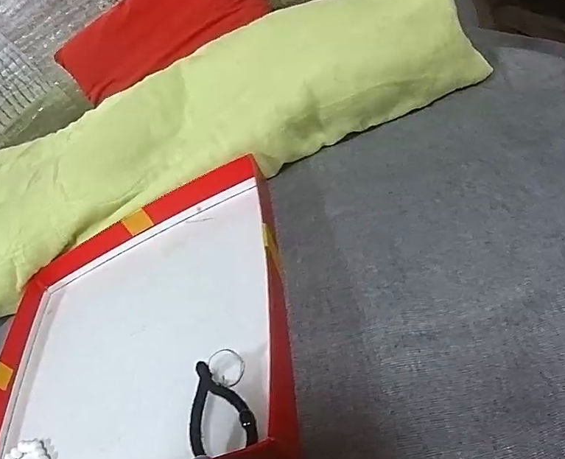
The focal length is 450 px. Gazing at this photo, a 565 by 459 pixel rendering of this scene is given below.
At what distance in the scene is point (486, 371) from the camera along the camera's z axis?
18.6 cm

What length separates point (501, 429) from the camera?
0.527 feet

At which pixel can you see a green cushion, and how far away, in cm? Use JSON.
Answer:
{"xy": [186, 145], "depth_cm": 41.6}

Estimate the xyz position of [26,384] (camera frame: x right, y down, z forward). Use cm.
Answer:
(-22.0, 12.6, 32.8)

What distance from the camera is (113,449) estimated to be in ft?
0.754

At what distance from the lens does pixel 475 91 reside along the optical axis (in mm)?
378

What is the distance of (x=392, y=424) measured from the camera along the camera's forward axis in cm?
18.4

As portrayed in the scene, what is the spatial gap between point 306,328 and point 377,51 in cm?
24.1

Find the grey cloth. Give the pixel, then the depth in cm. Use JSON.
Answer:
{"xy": [517, 440], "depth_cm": 15.4}

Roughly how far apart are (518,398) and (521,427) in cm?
1.4

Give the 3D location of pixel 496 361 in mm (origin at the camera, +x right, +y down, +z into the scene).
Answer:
(101, 52, 187)

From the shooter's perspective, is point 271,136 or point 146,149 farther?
point 146,149

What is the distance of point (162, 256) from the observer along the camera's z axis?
1.208 feet

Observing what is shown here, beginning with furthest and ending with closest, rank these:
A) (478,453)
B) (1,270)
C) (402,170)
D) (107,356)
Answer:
(1,270), (402,170), (107,356), (478,453)

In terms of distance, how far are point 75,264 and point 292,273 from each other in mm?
243

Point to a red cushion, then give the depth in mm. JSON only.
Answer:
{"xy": [171, 20], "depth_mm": 767}

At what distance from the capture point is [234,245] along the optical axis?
331 mm

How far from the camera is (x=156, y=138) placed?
0.435 m

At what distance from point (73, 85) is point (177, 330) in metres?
0.822

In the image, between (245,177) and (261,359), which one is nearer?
(261,359)
